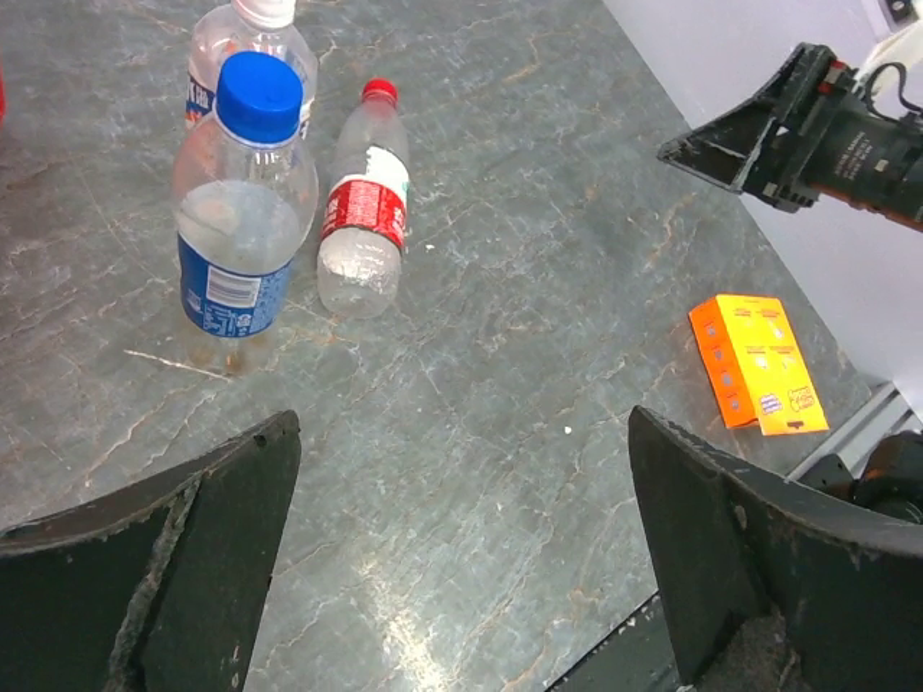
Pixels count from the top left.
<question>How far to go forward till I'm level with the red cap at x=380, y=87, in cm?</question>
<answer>42 cm or so.</answer>
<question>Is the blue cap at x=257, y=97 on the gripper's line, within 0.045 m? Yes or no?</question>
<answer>no</answer>
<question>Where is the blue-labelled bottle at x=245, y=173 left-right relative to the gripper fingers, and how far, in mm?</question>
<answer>89 mm to the left, roughly.</answer>
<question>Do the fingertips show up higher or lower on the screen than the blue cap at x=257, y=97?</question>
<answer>In the photo, the fingertips appear lower than the blue cap at x=257, y=97.</answer>
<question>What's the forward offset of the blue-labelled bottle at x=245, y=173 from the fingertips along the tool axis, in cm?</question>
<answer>Estimated 12 cm.</answer>
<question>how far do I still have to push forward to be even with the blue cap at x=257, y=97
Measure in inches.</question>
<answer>The blue cap at x=257, y=97 is 5 in ahead.</answer>
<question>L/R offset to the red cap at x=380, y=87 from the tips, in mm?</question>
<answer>Something like 77 mm to the left.</answer>
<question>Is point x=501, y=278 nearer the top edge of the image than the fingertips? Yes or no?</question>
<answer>Yes.</answer>
